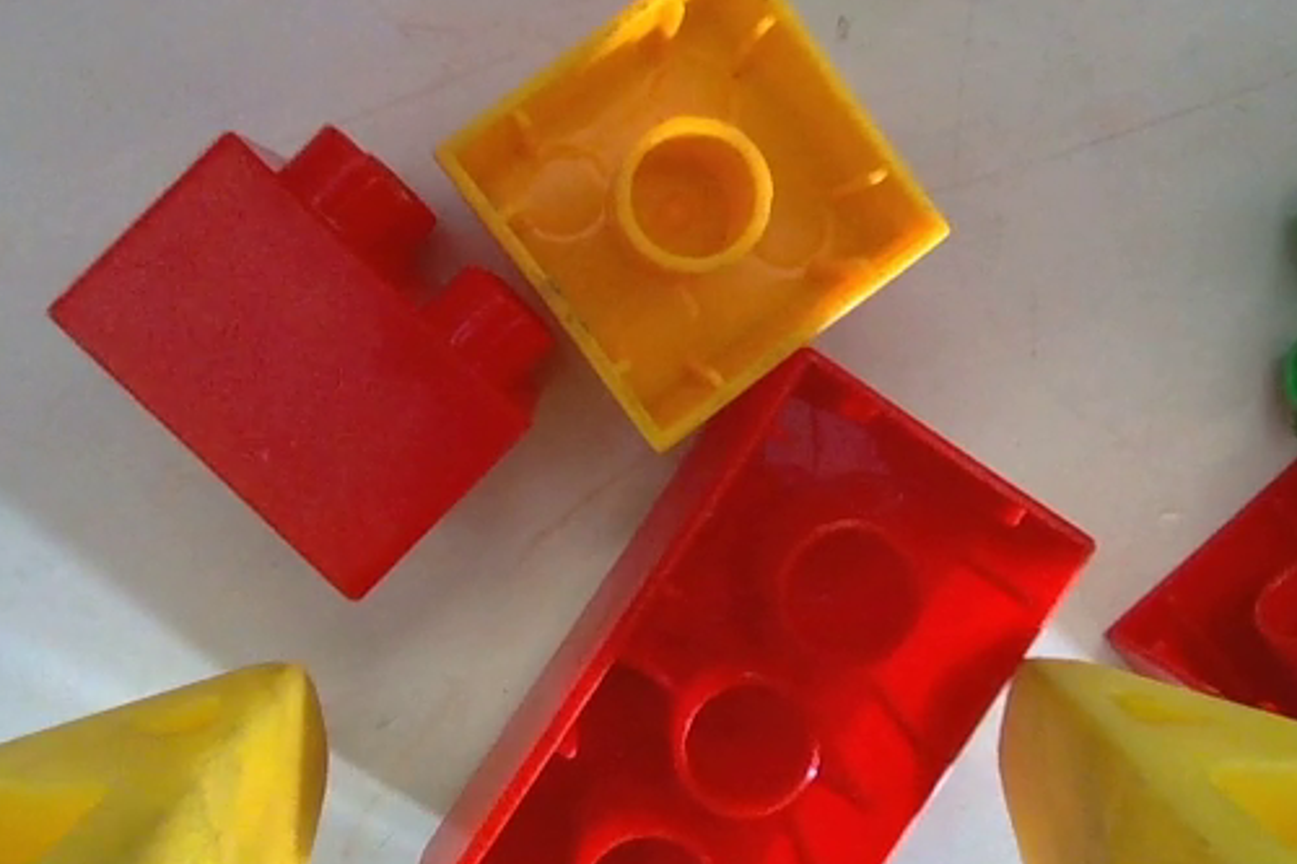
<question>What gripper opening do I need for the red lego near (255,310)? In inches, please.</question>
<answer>That'd be about 1.2 inches.</answer>
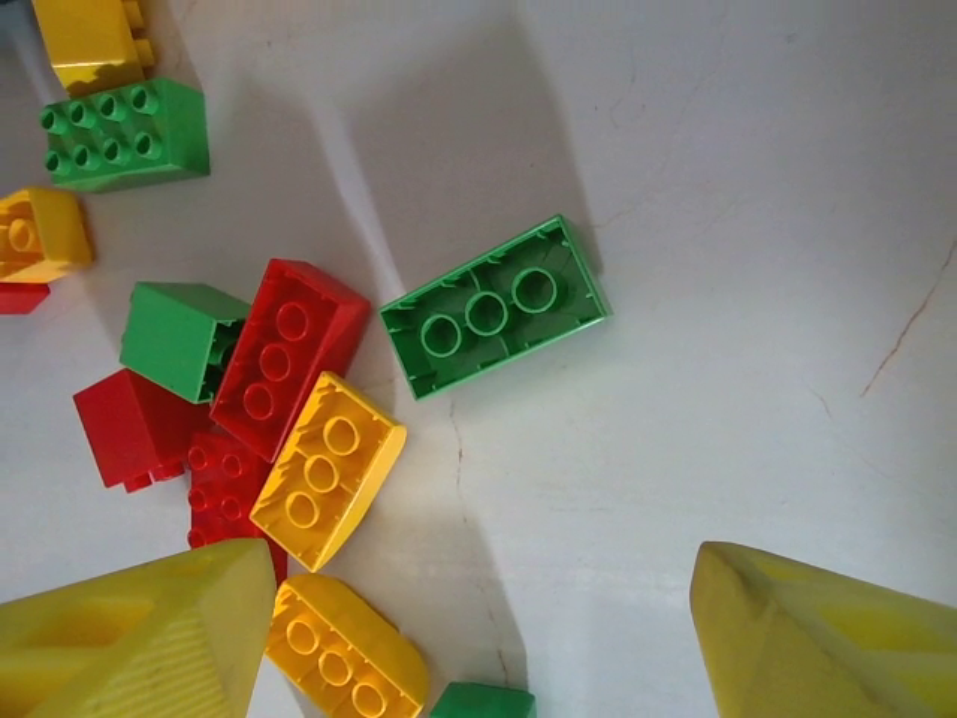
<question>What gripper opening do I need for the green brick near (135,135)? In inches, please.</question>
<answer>That'd be about 1.3 inches.</answer>
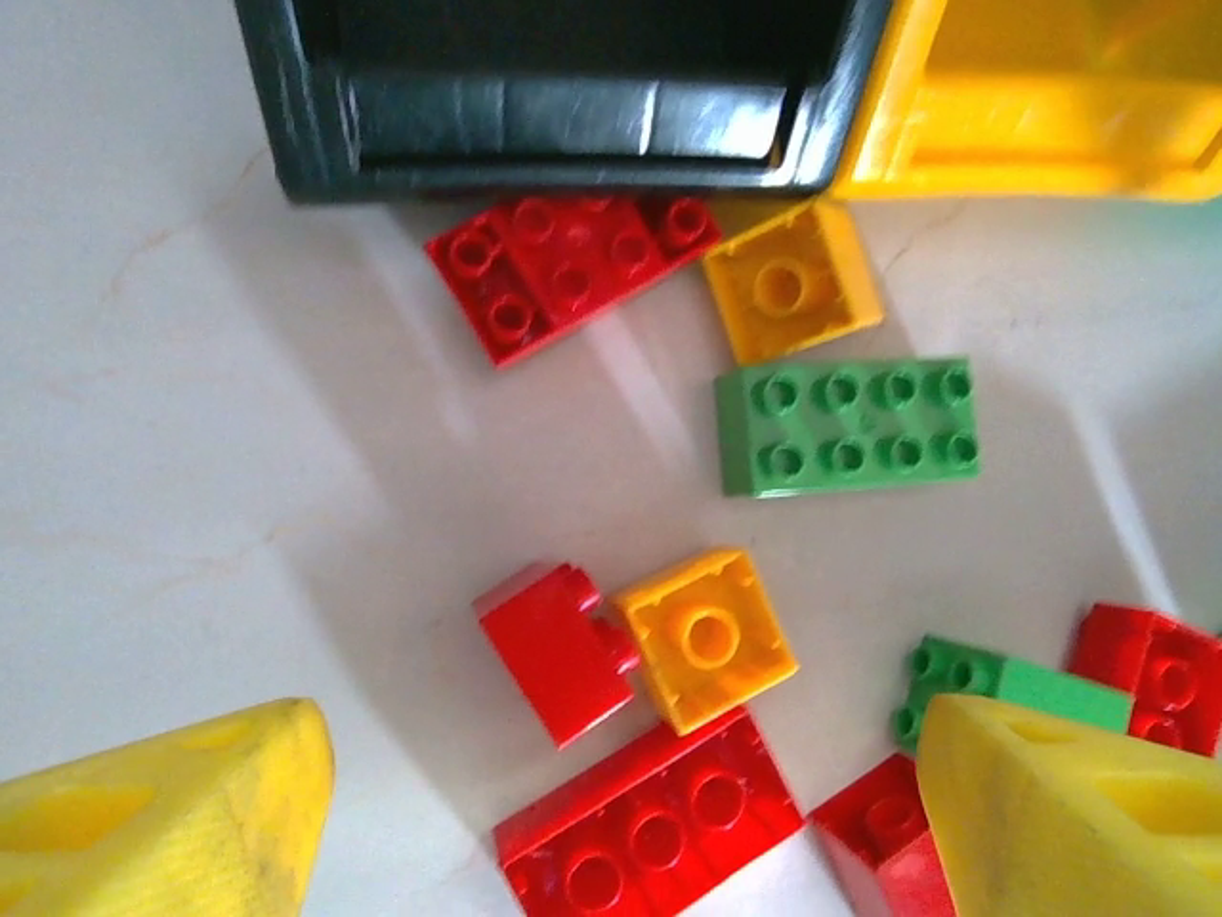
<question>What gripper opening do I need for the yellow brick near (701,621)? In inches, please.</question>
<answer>That'd be about 1.3 inches.</answer>
